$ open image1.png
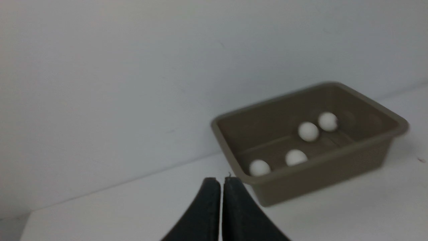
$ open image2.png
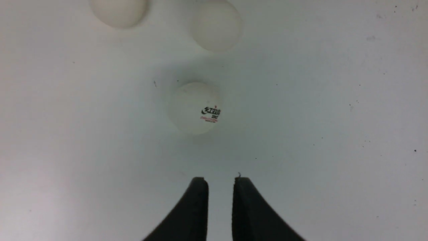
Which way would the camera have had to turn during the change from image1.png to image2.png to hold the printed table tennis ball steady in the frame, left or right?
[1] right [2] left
2

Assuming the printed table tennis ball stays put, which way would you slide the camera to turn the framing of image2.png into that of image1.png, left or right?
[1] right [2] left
2

